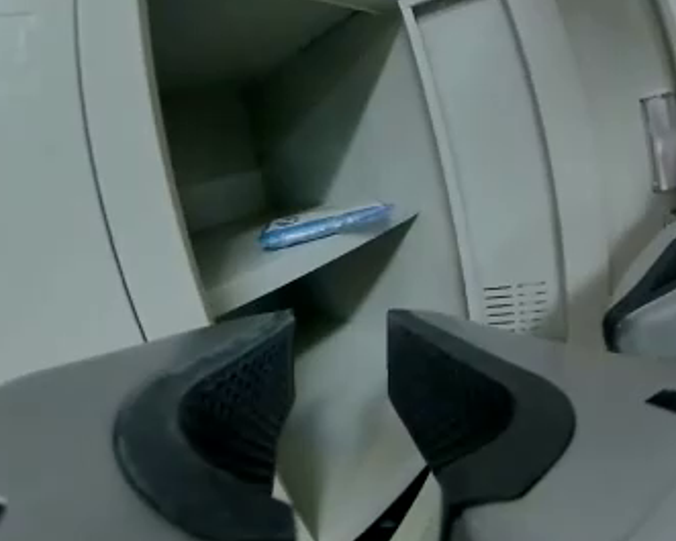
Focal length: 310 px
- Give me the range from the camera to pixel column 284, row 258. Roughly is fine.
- about 239 millimeters
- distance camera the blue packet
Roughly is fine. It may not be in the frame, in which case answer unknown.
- about 265 millimeters
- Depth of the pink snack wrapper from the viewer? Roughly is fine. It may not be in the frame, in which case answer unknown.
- unknown
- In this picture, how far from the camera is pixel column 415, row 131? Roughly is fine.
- about 305 millimeters
